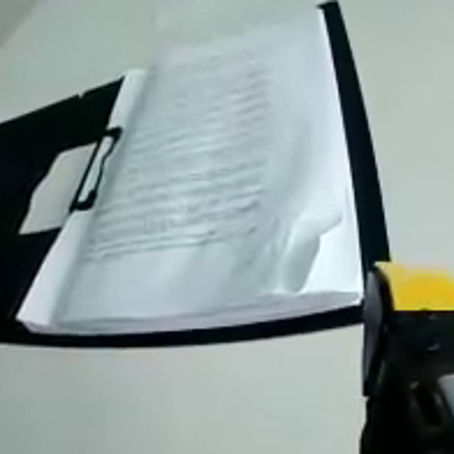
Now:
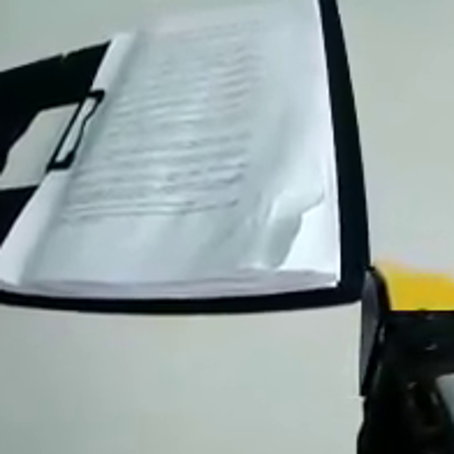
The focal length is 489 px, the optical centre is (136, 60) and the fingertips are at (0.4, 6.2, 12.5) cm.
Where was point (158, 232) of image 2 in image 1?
[181, 265]
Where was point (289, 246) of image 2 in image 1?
[309, 269]
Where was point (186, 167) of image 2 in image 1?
[205, 198]
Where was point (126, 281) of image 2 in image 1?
[153, 315]
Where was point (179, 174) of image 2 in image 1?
[199, 206]
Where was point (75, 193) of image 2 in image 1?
[98, 232]
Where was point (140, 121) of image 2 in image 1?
[157, 156]
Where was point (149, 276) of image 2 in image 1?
[175, 309]
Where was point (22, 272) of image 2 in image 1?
[51, 313]
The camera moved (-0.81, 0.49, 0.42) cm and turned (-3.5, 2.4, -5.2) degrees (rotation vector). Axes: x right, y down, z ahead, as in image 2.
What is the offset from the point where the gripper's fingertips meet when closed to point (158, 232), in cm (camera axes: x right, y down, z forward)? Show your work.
Same point in image 1: (181, 265)
Lens distortion: large, but it mostly cancels out here
With the camera's turn undone = (181, 265) rotated by (3.5, -2.4, 5.2) degrees = (143, 233)
Parallax in x = 143 − 158 = -15 px
Pixels from centre = 143 − 136 = 7 px
Depth = (focal length × move right − pixels from centre × move ahead) ÷ parallax = (489 × (-0.81) − 7 × 0.42) ÷ (-15) = (-396.09 − 2.94) ÷ (-15) = -399.03 ÷ (-15) = 26.6 cm
Right of the camera ≈ 1.3 cm
Down from the camera ≈ 9.8 cm
Offset = (right, down, depth) − fingertips = (1.3, 9.8, 26.6) − (0.4, 6.2, 12.5) = (0.9, 3.6, 14.1) cm
Is that point where the fingertips would close? no
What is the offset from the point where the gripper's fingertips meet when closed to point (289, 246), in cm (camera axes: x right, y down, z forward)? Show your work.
Same point in image 1: (309, 269)
Lens distortion: too large to triangulate
Depth ≈ 21.6 cm
Right of the camera ≈ 7.4 cm
Down from the camera ≈ 9.0 cm
Offset = (right, down, depth) − fingertips = (7.4, 9.0, 21.6) − (0.4, 6.2, 12.5) = (7.0, 2.8, 9.1) cm
Is that point where the fingertips would close? no
